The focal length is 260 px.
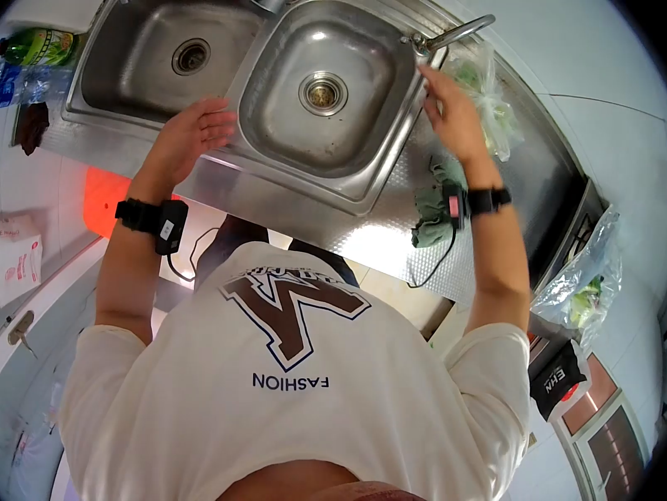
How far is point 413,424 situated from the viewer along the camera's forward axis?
16.0 centimetres

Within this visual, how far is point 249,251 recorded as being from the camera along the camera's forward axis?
1.519ft

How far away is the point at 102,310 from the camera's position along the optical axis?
22.5 centimetres

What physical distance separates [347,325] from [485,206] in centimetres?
24.3

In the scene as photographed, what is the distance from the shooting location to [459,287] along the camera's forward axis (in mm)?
578

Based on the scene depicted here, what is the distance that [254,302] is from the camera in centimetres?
24.5

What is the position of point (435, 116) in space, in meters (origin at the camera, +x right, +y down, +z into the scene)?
(0.148, -0.189, 0.307)

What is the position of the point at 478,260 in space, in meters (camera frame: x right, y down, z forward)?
(0.205, 0.012, 0.320)

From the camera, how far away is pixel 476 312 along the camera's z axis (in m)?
0.304

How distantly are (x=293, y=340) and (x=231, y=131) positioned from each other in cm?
33.4

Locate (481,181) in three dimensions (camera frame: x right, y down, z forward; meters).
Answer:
(0.199, -0.092, 0.291)

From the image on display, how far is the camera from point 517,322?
253 mm

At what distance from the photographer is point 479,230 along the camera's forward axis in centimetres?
31.5

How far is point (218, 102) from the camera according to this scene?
295 mm
